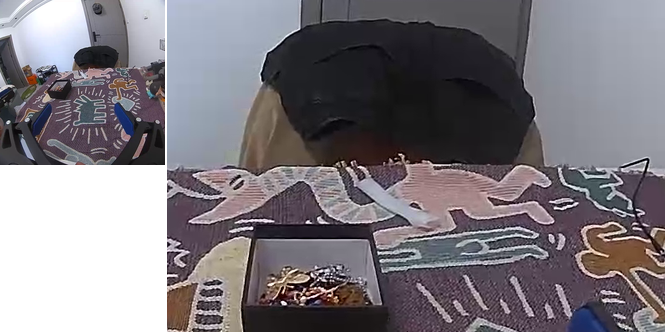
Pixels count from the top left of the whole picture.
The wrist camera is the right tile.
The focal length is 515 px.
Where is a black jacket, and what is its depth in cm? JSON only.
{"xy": [398, 83], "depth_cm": 86.6}
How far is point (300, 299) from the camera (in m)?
0.389
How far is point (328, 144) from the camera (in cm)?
81.0
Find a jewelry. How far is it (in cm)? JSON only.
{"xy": [314, 288], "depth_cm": 40.4}
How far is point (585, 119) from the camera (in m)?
1.604
